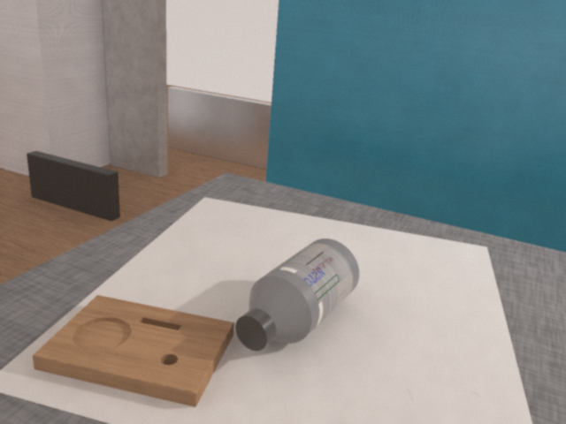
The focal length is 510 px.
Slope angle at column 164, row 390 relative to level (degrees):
89 degrees
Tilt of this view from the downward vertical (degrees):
67 degrees
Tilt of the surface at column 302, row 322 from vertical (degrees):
4 degrees
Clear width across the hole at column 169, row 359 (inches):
0.5 inches
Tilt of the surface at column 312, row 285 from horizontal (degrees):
40 degrees
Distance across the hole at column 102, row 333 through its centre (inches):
1.7 inches
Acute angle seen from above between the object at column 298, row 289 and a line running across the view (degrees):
58 degrees
